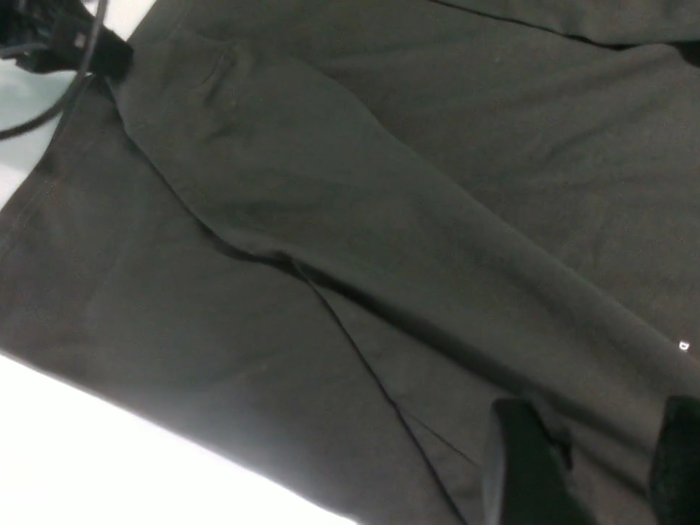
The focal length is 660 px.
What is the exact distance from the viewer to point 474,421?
1.136ft

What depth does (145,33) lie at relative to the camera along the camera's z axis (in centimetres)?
51.2

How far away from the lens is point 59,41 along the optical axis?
0.413 meters

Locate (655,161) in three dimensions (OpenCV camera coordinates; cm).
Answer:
(18.2, -6.0, 39.6)

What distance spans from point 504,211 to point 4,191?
1.138ft

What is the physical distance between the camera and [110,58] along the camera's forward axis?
462 millimetres

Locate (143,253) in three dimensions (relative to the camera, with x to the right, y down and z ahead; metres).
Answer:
(-0.134, -0.006, 0.428)

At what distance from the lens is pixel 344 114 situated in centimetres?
44.8

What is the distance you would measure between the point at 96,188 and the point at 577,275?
32.0 centimetres

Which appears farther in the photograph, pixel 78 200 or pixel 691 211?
pixel 78 200

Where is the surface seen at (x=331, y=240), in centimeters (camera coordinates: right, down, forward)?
(-1.1, -1.4, 40.7)

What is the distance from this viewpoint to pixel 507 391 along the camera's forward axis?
35.3cm

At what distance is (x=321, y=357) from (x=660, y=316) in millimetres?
187

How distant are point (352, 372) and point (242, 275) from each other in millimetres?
95

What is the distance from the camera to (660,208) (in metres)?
0.384

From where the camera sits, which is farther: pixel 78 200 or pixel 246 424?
pixel 78 200

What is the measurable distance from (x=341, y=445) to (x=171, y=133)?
249mm

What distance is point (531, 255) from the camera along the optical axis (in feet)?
1.258

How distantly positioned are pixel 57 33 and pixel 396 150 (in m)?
0.220

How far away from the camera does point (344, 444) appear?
35.7cm
